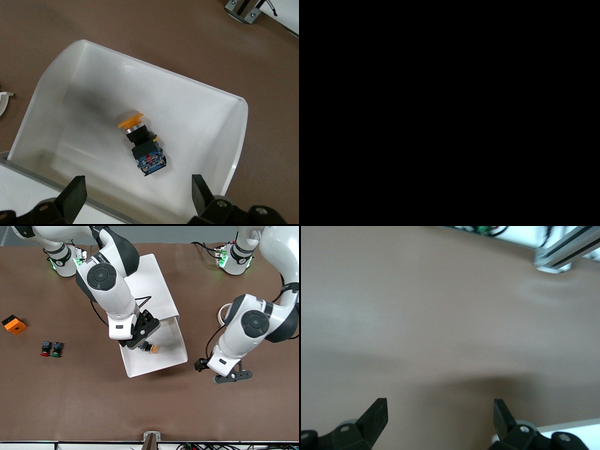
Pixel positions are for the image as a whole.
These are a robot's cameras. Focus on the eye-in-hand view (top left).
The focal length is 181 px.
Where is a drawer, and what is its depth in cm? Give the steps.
Pixel: (233, 140)
Endpoints: (30, 102), (232, 176)
Size in pixels = sqrt((232 - 30)^2 + (176 - 102)^2) = 215 px
Physical size ≈ 26.6 cm
Depth = focal length * physical size / size in pixels = 181 * 26.6 / 215 = 22.4 cm
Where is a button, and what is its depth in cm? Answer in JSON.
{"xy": [140, 141], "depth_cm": 23.8}
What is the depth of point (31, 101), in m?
0.235
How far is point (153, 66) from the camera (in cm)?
25.7
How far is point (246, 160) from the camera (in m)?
0.449
